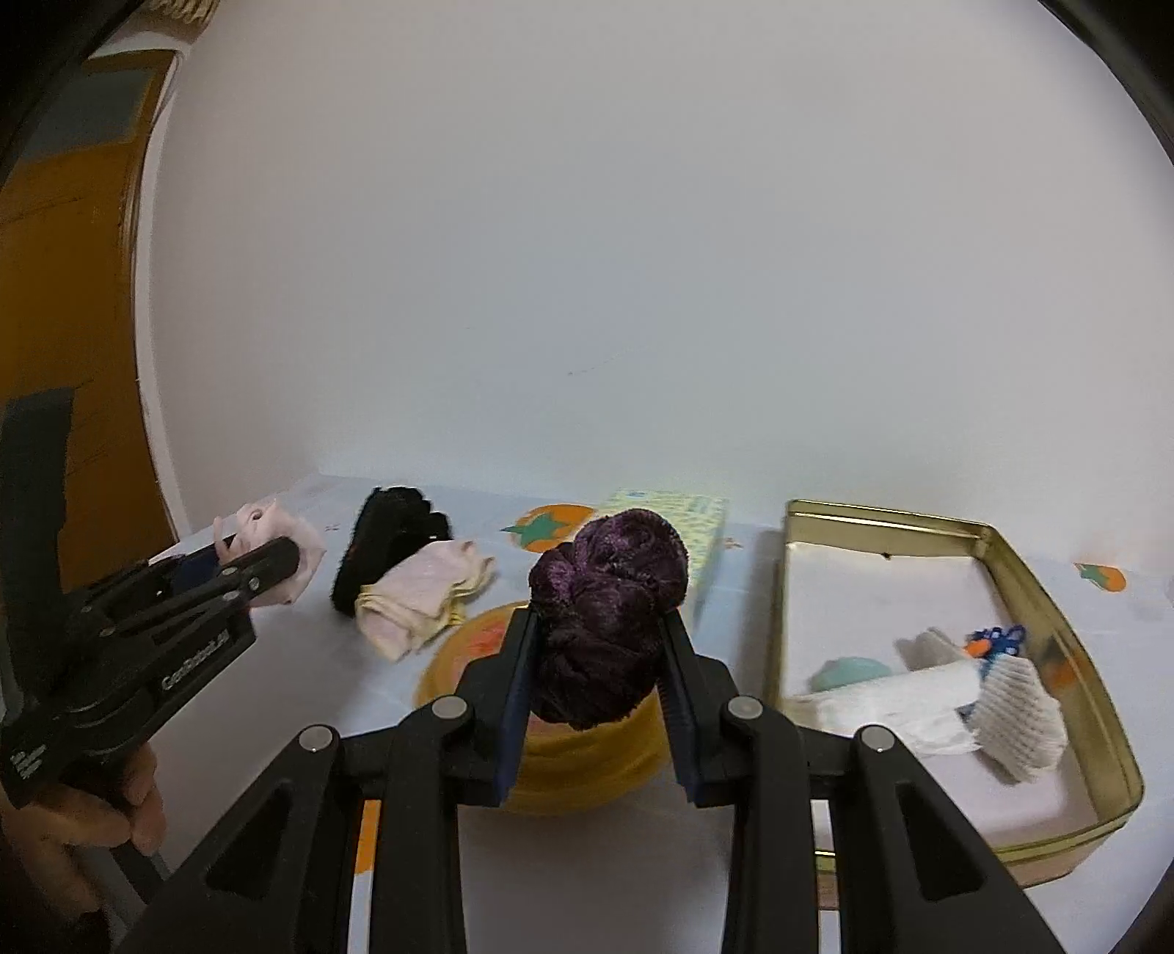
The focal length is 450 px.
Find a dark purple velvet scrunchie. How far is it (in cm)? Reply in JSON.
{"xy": [606, 617], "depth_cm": 10.1}
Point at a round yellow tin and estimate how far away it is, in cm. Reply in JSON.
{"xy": [580, 764], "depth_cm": 13.8}
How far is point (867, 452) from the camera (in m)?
0.336
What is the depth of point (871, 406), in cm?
31.9
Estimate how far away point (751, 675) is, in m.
0.232
